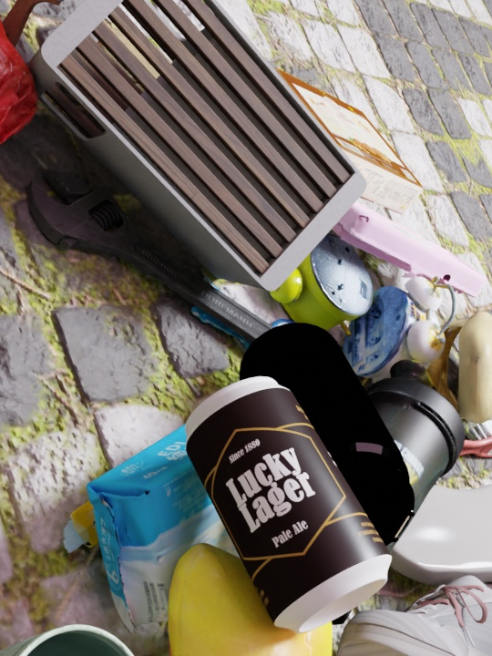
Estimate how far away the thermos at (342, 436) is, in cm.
58.5
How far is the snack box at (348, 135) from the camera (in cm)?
86.6
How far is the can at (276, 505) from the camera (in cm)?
46.4
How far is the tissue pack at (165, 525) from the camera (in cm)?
53.7
